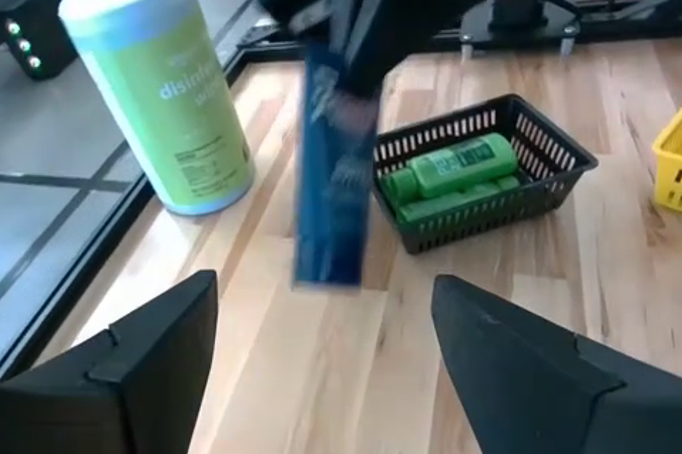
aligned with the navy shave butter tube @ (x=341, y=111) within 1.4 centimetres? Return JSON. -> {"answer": false}
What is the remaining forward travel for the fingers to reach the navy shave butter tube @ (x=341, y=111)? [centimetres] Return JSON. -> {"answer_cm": 10.1}
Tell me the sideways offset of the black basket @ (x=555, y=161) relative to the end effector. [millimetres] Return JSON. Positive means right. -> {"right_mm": 205}
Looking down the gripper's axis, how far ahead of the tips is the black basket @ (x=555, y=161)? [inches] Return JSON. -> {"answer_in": 10.4}
